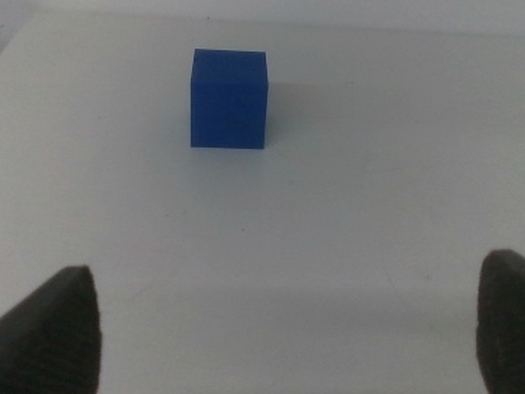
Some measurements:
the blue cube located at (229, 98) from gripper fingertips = 30 cm
